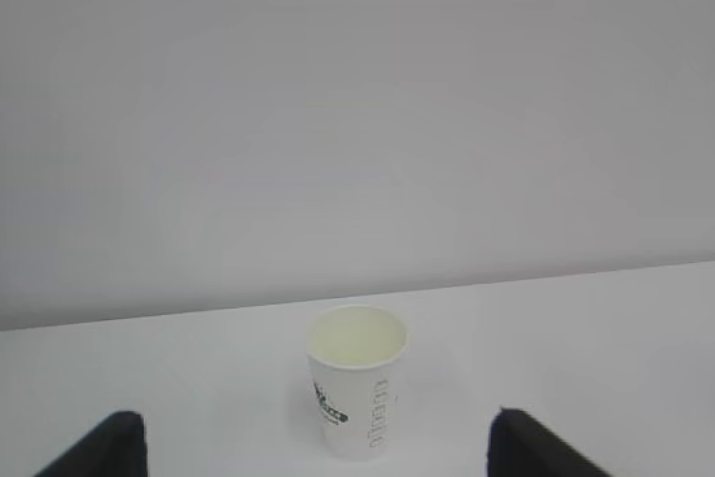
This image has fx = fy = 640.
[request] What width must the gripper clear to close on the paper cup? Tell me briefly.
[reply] About 68 mm, judging by the image.
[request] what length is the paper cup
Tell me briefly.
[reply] That's around 130 mm.
